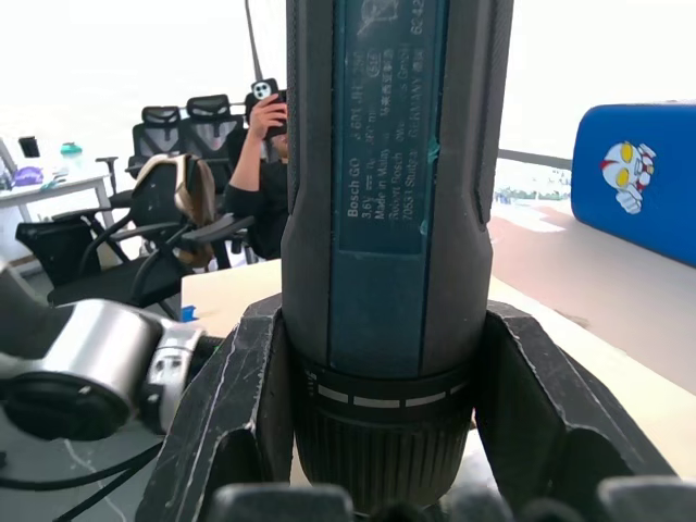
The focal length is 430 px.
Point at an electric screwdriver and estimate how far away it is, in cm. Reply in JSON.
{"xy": [397, 82], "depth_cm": 5.9}
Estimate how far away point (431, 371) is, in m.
0.070
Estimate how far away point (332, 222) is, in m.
0.065
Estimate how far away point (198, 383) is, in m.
0.063
